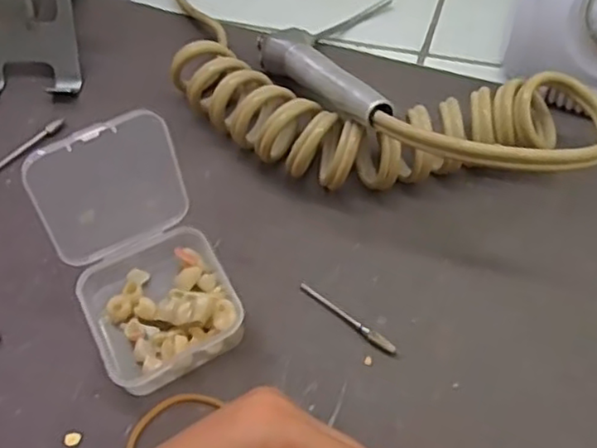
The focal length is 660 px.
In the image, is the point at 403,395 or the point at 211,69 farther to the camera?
the point at 211,69

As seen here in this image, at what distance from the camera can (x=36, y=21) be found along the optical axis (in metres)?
0.35

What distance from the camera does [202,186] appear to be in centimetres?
30.7

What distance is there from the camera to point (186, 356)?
0.839 feet

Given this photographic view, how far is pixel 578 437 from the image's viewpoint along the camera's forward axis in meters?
0.23

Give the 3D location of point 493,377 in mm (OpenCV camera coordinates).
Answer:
(74, 58, 249)

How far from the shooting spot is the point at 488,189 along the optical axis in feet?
0.99

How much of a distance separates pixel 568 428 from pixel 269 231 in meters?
0.14

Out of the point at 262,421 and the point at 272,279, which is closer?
the point at 262,421

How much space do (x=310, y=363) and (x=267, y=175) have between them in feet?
0.32

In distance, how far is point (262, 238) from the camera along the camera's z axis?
293 mm

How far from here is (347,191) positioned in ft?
1.00

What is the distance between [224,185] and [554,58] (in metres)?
0.16

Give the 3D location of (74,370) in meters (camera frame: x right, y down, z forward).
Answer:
(-0.088, 0.058, 0.258)

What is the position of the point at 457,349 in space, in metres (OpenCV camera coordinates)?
(0.062, 0.049, 0.258)

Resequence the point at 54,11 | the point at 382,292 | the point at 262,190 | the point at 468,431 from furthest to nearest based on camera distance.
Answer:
the point at 54,11 → the point at 262,190 → the point at 382,292 → the point at 468,431

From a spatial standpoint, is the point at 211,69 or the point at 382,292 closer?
the point at 382,292

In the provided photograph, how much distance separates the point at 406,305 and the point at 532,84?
109mm

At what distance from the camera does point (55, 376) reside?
25.9 centimetres

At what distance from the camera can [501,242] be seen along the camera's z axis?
0.934 ft

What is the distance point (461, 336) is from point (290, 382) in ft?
0.23

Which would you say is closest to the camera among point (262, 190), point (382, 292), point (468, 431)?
point (468, 431)
